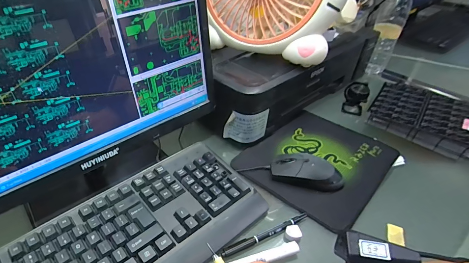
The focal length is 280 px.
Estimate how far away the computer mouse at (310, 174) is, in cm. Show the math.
Opposite edges: (269, 165), (343, 182)
Real size across the line of sight ≈ 12.4 cm
Size in the image = √((343 − 269)² + (182 − 165)²) = 76 px
Depth = focal length × real size / size in the image = 280 × 12.4 / 76 = 45.7 cm
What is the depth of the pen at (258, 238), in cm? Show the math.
Opposite edges: (220, 255), (307, 215)
Real size across the line of sight ≈ 13.3 cm
Size in the image = √((307 − 220)² + (255 − 215)²) = 96 px
Depth = focal length × real size / size in the image = 280 × 13.3 / 96 = 38.8 cm
